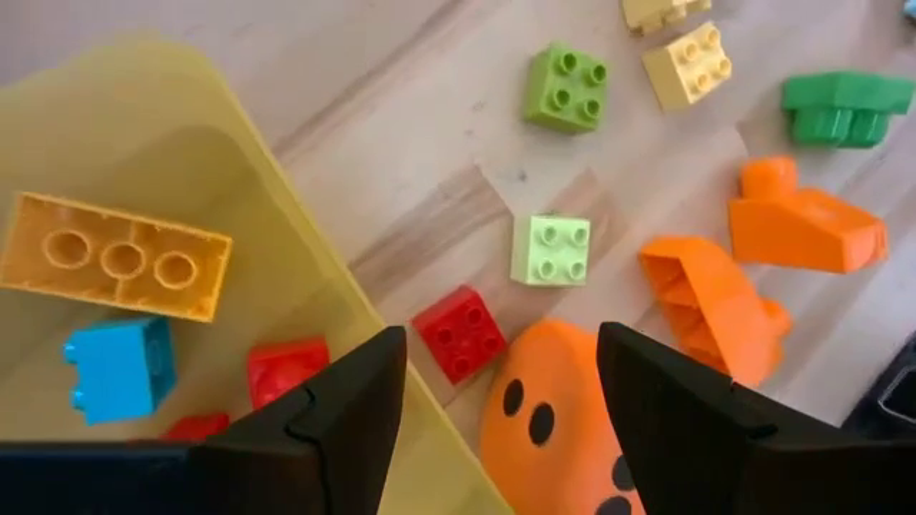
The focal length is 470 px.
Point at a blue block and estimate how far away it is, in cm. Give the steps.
Location: (116, 362)
Endpoints: (115, 320), (128, 420)
Apparent size = √((128 - 115)² + (420 - 320)²) = 101 px
Real size ≈ 3.4 cm
Depth = focal length × real size / apparent size = 470 × 3.4 / 101 = 15.8 cm
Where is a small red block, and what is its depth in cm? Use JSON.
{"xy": [461, 334], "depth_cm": 20.8}
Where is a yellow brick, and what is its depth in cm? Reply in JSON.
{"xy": [116, 258], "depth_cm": 15.9}
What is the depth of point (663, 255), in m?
0.238
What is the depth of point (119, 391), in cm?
15.4
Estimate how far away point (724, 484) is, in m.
0.064
